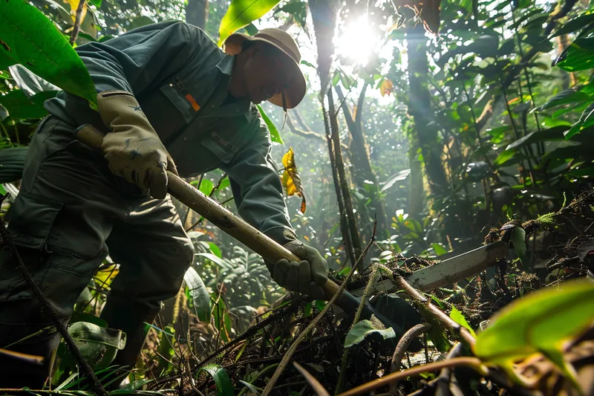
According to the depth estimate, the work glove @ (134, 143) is 83.4 centimeters from the camera.
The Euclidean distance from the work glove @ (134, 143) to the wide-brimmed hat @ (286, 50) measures 62.5 centimeters.
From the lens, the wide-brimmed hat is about 124.8 centimeters away.
